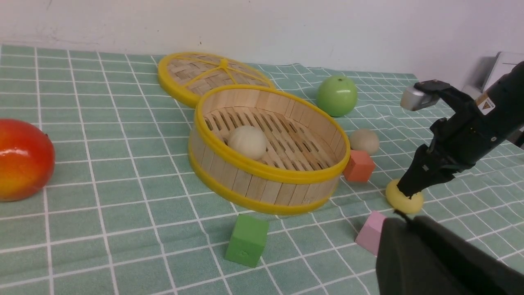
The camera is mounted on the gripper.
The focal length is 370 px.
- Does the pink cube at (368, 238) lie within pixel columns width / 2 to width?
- Yes.
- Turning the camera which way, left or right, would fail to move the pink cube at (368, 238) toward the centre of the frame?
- Left.
